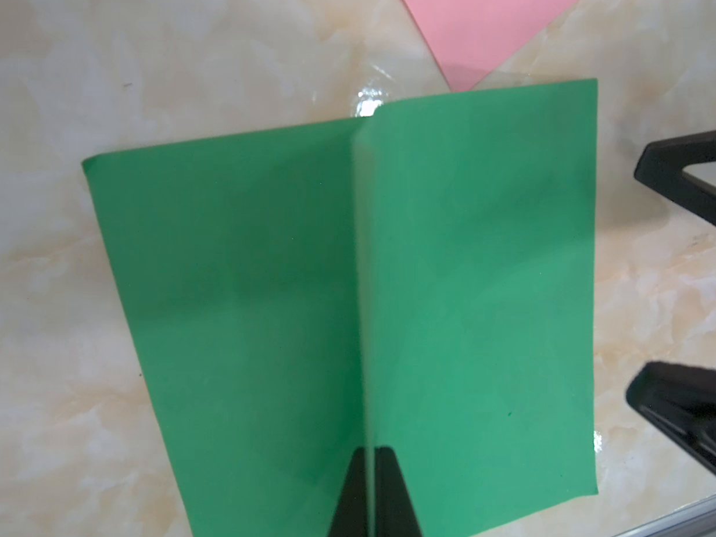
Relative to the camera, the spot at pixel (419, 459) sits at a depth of seven inches.
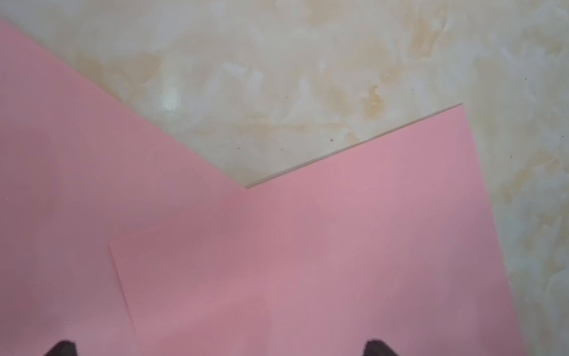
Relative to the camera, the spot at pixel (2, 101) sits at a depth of four inches.
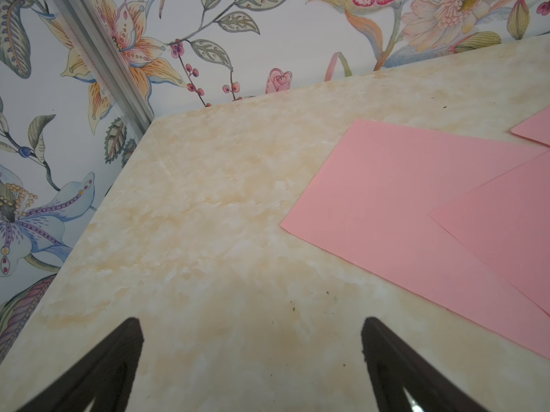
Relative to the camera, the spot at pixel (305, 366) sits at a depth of six inches.
